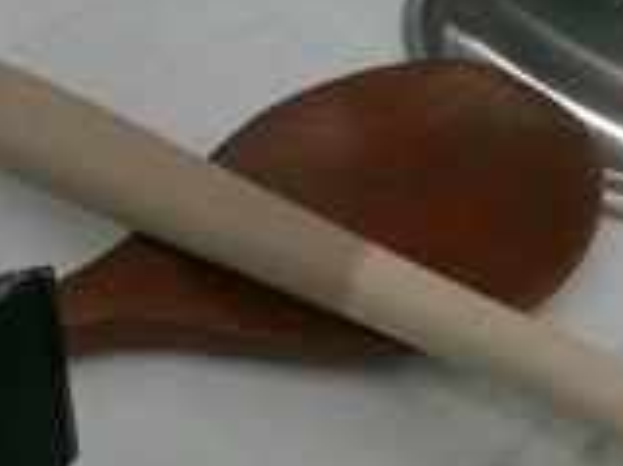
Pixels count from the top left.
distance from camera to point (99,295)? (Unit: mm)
169 mm

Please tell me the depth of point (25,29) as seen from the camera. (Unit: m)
0.253 m

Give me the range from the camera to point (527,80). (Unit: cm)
21.1 cm

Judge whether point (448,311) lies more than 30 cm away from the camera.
No

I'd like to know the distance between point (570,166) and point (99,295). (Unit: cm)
9.9 cm

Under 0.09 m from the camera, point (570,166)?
No

